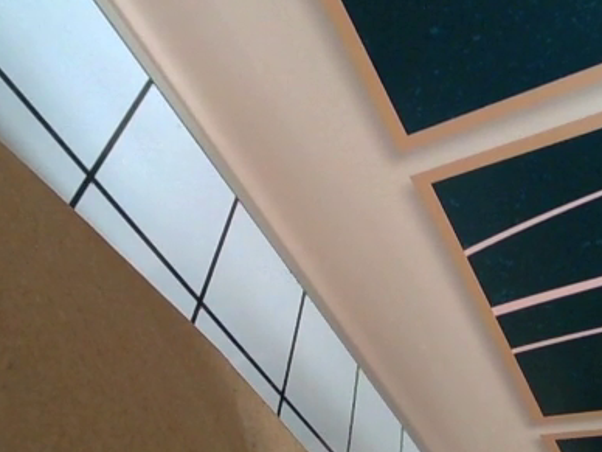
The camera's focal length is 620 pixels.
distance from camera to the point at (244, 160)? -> Approximately 17.7in.
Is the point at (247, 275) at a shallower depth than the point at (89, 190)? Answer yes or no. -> no
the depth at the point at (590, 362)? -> Looks like 21.7in.
